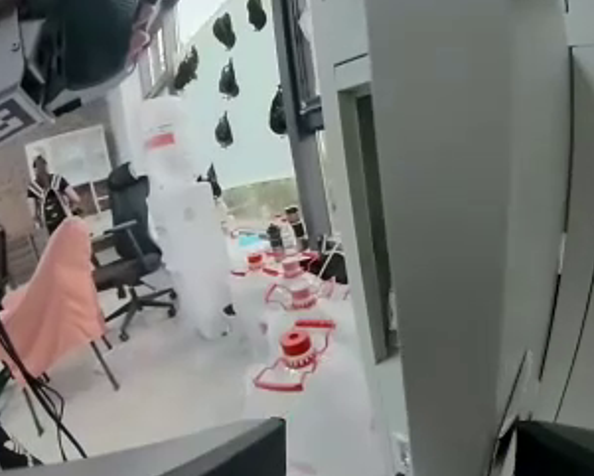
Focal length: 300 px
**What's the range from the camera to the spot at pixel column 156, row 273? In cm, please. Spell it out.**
two hundred thirty-two centimetres

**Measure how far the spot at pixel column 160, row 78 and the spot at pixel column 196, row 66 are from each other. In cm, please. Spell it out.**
eighty-three centimetres

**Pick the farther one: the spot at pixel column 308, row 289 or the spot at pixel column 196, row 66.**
the spot at pixel column 196, row 66

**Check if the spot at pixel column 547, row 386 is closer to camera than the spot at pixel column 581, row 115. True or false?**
false

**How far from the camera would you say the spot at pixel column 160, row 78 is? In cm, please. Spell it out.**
two hundred eighty centimetres

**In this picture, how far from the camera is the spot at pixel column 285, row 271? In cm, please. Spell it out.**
one hundred eight centimetres

